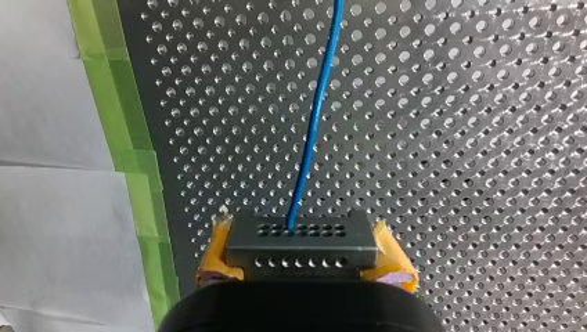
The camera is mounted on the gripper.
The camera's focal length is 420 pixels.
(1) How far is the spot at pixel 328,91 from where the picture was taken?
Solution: 381 mm
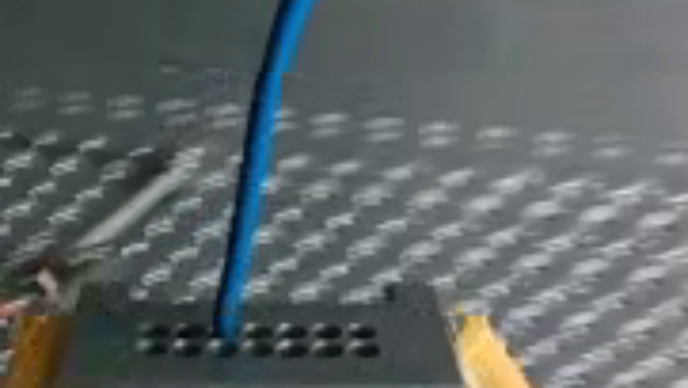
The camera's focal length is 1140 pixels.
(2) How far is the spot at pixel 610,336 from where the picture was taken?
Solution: 428 mm
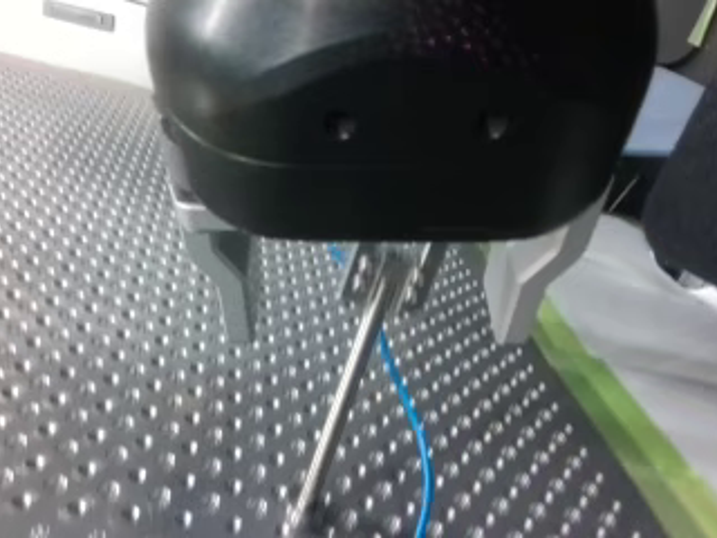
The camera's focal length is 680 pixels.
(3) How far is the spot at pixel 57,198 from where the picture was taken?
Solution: 477 mm
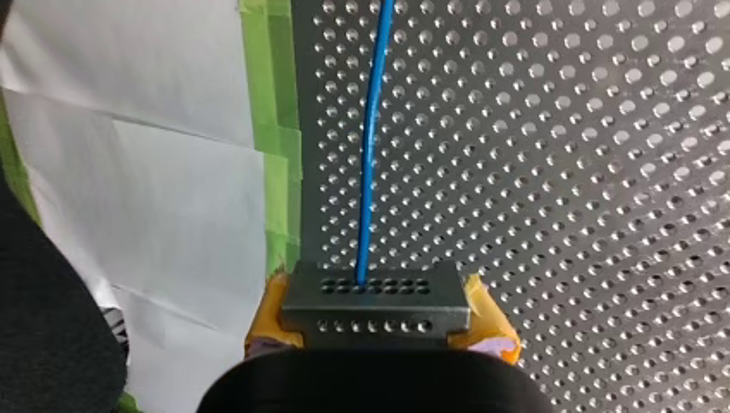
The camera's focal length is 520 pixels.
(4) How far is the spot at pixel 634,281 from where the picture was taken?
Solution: 377 mm
